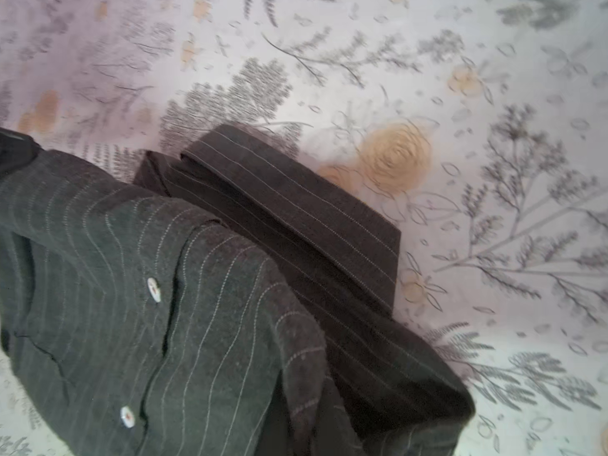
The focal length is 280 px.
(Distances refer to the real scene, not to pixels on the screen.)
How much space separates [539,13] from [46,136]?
0.425 meters

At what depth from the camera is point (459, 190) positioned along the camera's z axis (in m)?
0.150

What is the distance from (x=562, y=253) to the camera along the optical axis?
0.432 feet

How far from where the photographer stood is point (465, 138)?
15.1cm

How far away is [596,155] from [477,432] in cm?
13.6

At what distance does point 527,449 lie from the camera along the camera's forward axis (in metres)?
0.131

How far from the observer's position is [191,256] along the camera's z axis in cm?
12.4

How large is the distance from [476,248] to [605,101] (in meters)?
0.084

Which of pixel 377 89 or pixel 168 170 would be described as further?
pixel 168 170

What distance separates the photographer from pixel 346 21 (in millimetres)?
181

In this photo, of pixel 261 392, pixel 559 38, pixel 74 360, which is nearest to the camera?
pixel 261 392

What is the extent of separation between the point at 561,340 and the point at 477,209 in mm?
66

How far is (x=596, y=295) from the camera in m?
0.126

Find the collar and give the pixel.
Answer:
(295,207)

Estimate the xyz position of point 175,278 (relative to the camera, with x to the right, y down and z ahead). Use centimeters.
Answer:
(-6.0, 2.2, 13.0)

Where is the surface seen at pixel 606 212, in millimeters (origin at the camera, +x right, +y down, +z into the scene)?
(136, -7, 127)

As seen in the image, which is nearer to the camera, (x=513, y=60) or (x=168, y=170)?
(x=513, y=60)

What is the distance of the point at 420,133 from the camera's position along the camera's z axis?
0.522ft
